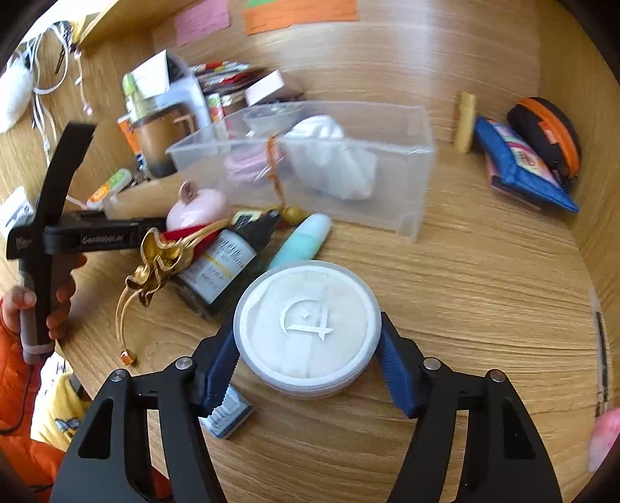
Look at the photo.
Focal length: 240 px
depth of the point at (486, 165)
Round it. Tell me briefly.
The point at (486, 165) is at a depth of 27 cm.

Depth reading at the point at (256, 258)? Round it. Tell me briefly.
The point at (256, 258) is at a depth of 15 cm.

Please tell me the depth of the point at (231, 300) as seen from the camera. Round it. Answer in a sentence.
Relative to the camera, the point at (231, 300) sits at a depth of 14 cm.

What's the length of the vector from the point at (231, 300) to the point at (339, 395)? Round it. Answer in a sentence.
The actual distance between the point at (231, 300) and the point at (339, 395) is close to 8 cm.

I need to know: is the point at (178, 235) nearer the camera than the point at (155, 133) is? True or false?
True.

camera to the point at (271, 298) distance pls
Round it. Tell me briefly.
The depth of the point at (271, 298) is 10 cm.

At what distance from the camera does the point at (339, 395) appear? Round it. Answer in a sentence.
In camera coordinates, the point at (339, 395) has a depth of 11 cm.

